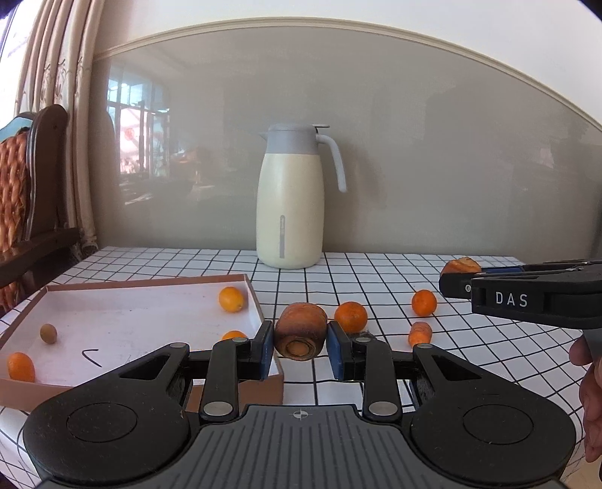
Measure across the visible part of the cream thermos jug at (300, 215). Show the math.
True span: about 26.9 cm
Edge pixels: (298, 268), (305, 124)
Span in the image = sqrt((305 - 298)^2 + (268 - 124)^2) = 144 px
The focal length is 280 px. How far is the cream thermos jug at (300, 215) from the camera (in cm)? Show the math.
Distance from the camera = focal length * true span / span in the image = 280 * 26.9 / 144 = 52.3 cm
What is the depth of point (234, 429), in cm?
5.3
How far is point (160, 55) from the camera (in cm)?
50.3
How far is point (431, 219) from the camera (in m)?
0.652
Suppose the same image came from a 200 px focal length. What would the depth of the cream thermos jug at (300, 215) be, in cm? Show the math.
Distance from the camera = focal length * true span / span in the image = 200 * 26.9 / 144 = 37.4 cm
